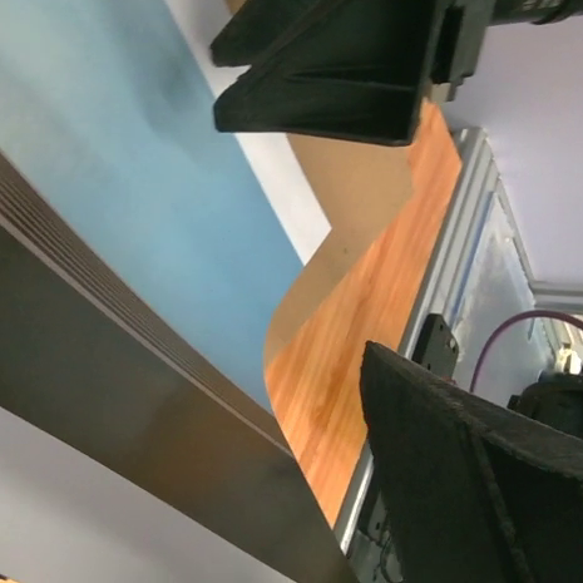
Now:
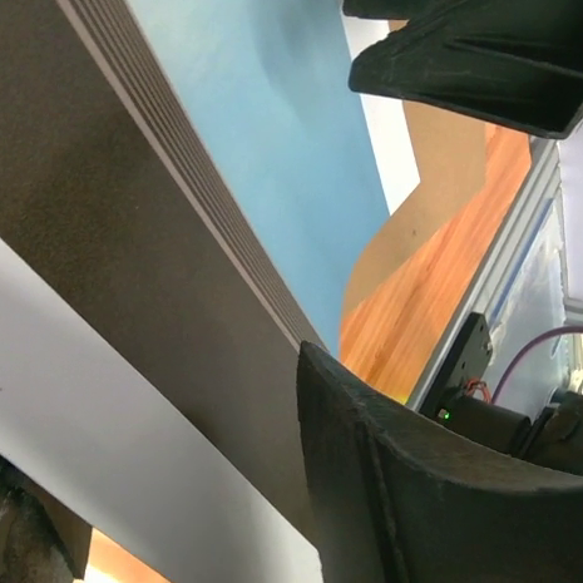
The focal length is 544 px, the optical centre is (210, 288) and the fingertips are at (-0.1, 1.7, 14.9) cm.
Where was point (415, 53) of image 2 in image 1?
[263, 90]
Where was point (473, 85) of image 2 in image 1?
[322, 110]
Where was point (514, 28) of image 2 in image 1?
[341, 56]
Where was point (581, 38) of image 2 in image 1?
[396, 57]
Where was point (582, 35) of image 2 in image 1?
[397, 55]
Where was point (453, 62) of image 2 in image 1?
[298, 92]
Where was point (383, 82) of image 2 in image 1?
[243, 119]
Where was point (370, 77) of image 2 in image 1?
[231, 117]
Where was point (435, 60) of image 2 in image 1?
[283, 94]
